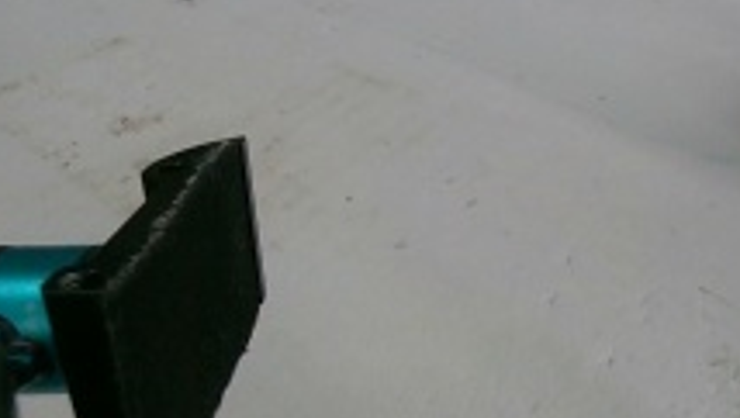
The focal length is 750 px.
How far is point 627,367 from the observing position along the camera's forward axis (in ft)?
0.682

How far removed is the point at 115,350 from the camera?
2.91 inches

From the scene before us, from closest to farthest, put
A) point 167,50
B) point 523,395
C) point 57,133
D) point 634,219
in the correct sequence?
point 523,395 → point 634,219 → point 57,133 → point 167,50

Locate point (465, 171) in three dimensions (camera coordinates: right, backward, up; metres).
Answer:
(0.036, -0.281, 0.014)

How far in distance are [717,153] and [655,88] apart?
0.050 meters

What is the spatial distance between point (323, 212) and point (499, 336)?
8.3 cm

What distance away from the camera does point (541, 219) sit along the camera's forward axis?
25.8 cm

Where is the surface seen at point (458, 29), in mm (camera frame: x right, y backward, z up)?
(44, -365, 87)

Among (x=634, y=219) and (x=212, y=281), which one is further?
(x=634, y=219)

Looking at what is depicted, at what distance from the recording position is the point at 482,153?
28.9 cm

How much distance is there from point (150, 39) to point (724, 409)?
30.5cm

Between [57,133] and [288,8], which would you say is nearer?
[57,133]

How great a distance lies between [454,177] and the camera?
27.9cm

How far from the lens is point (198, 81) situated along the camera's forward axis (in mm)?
346

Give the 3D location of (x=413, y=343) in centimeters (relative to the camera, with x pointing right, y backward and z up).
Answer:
(1.3, -22.3, -4.0)

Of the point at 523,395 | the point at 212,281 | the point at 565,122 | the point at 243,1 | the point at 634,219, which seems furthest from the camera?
the point at 243,1

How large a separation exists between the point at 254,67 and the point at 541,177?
148 millimetres

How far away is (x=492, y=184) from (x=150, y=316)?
20.7 centimetres

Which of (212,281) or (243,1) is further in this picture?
(243,1)

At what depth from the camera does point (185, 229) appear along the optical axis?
0.090 metres

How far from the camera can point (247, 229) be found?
0.361 ft

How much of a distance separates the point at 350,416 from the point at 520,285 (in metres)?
0.069

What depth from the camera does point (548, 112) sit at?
1.008 feet
